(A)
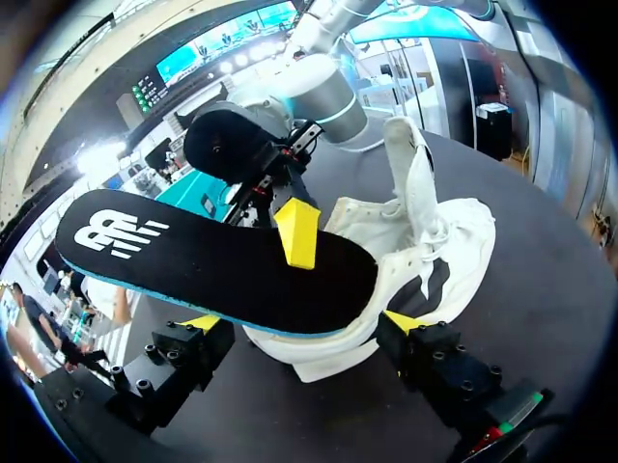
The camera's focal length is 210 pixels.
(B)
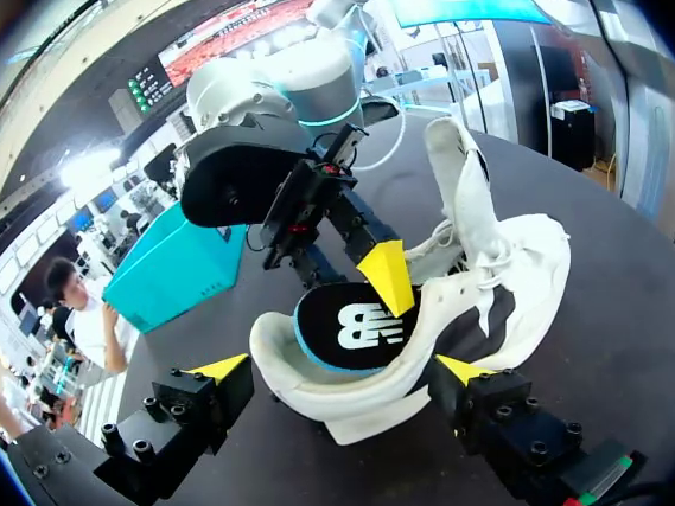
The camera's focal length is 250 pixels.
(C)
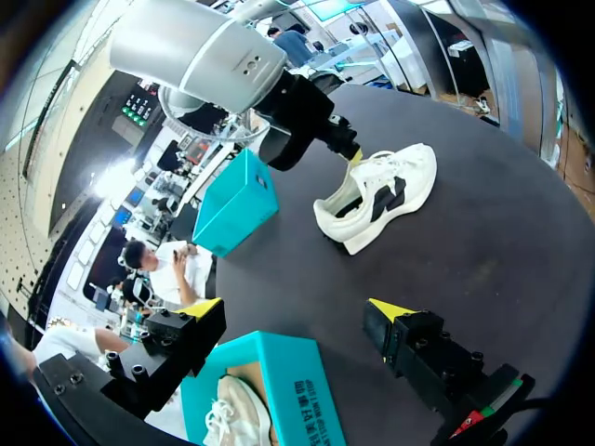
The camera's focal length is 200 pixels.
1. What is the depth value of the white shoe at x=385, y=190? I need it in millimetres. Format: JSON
{"estimate_mm": 306}
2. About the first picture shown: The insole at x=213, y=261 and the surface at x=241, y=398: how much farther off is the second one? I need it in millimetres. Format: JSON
{"estimate_mm": 78}
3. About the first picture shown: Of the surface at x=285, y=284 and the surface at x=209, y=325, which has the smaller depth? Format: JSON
{"estimate": "surface at x=209, y=325"}
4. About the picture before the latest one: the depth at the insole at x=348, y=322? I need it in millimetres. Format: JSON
{"estimate_mm": 147}
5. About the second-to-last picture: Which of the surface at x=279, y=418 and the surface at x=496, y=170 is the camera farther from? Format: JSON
{"estimate": "surface at x=496, y=170"}
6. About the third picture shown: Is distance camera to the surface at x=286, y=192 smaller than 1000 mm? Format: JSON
{"estimate": true}
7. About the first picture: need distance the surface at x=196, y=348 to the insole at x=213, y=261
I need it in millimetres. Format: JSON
{"estimate_mm": 44}
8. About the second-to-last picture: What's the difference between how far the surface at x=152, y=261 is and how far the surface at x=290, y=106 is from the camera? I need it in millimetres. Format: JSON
{"estimate_mm": 133}
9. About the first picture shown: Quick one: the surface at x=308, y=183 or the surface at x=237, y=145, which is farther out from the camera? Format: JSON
{"estimate": "surface at x=308, y=183"}
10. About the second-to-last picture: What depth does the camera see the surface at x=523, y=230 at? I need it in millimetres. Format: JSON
{"estimate_mm": 162}
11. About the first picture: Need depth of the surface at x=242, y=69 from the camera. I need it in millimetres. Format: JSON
{"estimate_mm": 4204}
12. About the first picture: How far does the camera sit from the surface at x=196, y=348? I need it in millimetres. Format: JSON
{"estimate_mm": 65}
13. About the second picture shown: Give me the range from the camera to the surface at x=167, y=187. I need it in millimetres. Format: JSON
{"estimate_mm": 4949}
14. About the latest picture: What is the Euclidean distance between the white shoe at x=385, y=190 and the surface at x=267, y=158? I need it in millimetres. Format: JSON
{"estimate_mm": 203}
